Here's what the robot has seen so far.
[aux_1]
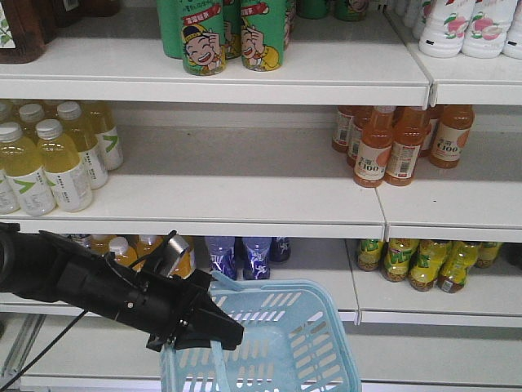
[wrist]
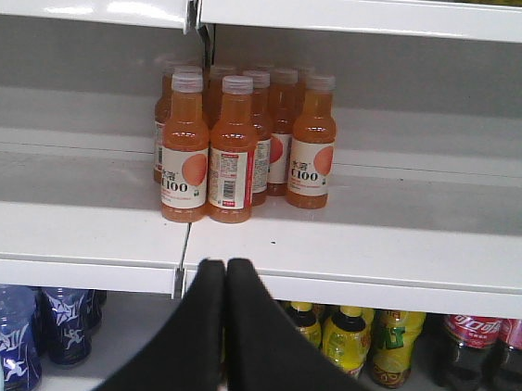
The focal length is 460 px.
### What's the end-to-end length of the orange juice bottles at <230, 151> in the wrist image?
19.9 centimeters

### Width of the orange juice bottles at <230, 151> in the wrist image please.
5.7 centimeters

